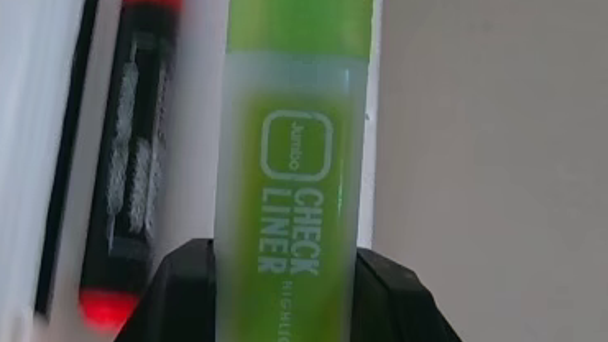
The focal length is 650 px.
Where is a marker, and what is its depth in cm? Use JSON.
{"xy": [127, 188], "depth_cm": 17.6}
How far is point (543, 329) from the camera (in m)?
0.163
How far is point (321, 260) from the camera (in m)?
0.105
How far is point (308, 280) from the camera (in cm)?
10.5
